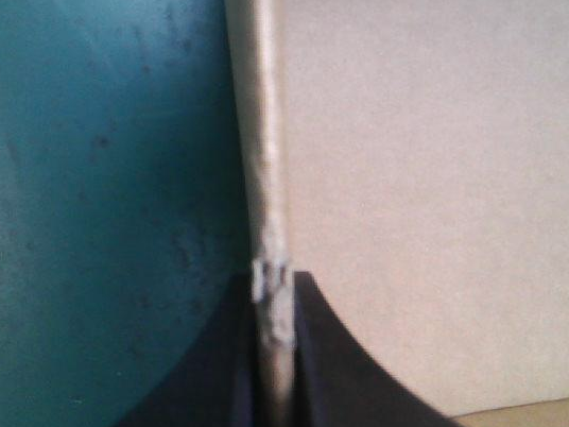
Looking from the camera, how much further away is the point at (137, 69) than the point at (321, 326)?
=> Looks like 0.064 metres.
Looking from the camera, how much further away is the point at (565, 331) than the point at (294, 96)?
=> Looks like 0.053 metres.
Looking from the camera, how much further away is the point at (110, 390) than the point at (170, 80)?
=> Looks like 0.028 metres.
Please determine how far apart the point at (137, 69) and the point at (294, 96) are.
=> That's roughly 0.049 metres.
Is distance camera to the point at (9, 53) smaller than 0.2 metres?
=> yes
